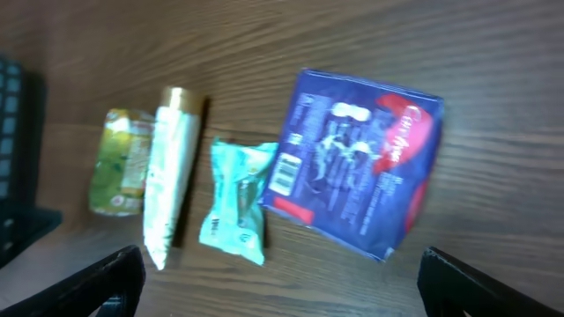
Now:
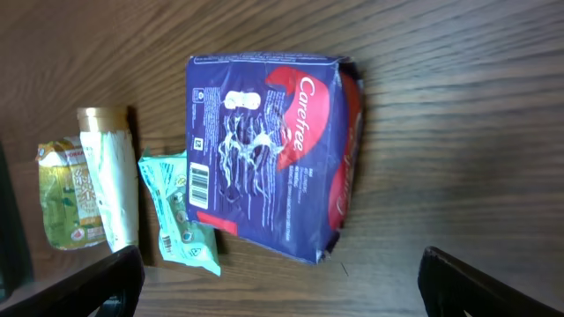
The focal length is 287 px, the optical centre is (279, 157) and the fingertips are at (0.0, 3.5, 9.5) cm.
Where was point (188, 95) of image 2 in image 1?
[294, 97]
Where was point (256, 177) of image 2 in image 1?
[351, 175]
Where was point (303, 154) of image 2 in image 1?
[396, 165]
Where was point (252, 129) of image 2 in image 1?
[354, 136]
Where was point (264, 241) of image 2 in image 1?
[338, 233]
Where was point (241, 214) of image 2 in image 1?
[321, 205]
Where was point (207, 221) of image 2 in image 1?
[282, 207]
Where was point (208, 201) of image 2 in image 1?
[291, 189]
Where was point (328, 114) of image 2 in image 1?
[425, 138]
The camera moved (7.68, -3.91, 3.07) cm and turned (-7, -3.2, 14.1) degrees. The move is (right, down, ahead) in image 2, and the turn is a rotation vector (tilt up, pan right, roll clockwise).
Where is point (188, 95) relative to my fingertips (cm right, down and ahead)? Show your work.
Match in image 1: (294, 97)
Lens distortion: small
Corrected for the turn = (294, 97) rotated by (7, 3.2, -14.1) degrees = (291, 55)
Parallax in x = 291 - 188 = 103 px
Pixels from centre = 291 - 279 = 12 px
Depth = (focal length · move right - pixels from centre · move ahead) / parallax = (287 · 7.68 - 12 · 3.07) / 103 = (2204.16 - 36.84) / 103 = 2167.32 / 103 = 21.0 cm
Right of the camera = (x - centre x) · depth / focal length = (188 - 279) · 21.0 / 287 = -6.7 cm
Down from the camera = (y - centre y) · depth / focal length = (95 - 157) · 21.0 / 287 = -4.5 cm
Offset = (right, down, depth) - fingertips = (-6.7, -4.5, 21.0) - (0.0, 3.5, 9.5) = (-6.7, -8.0, 11.5) cm
Between the fingers? no
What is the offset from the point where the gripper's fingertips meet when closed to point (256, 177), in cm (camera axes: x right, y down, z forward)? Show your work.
Match in image 1: (351, 175)
Lens distortion: small
Corrected for the turn = (351, 175) rotated by (7, 3.2, -14.1) degrees = (366, 120)
Parallax in x = 366 - 256 = 110 px
Pixels from centre = 366 - 279 = 87 px
Depth = (focal length · move right - pixels from centre · move ahead) / parallax = (287 · 7.68 - 87 · 3.07) / 110 = (2204.16 - 267.09) / 110 = 1937.07 / 110 = 17.6 cm
Right of the camera = (x - centre x) · depth / focal length = (256 - 279) · 17.6 / 287 = -1.4 cm
Down from the camera = (y - centre y) · depth / focal length = (177 - 157) · 17.6 / 287 = 1.2 cm
Offset = (right, down, depth) - fingertips = (-1.4, 1.2, 17.6) - (0.0, 3.5, 9.5) = (-1.4, -2.3, 8.1) cm
Between the fingers? no
